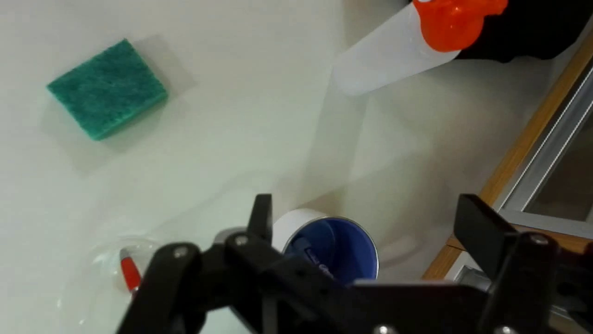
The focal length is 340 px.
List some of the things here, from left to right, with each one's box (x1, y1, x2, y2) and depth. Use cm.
green sponge: [47, 39, 168, 140], 31.1 cm
clear plastic bowl: [57, 237, 160, 334], 33.3 cm
red marker: [120, 248, 141, 295], 29.3 cm
blue and white mug: [272, 208, 379, 285], 38.2 cm
white spray bottle: [333, 0, 507, 96], 24.6 cm
black cloth: [456, 0, 593, 63], 40.9 cm

